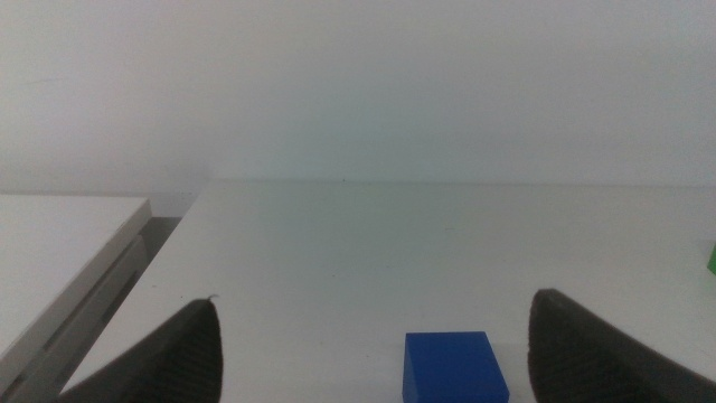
the small deep-blue cube alignment move from the gripper's centerline (m; use signs: + is right and down): 0.052, 0.120
the small deep-blue cube approach depth from the fingertips (m): 0.137
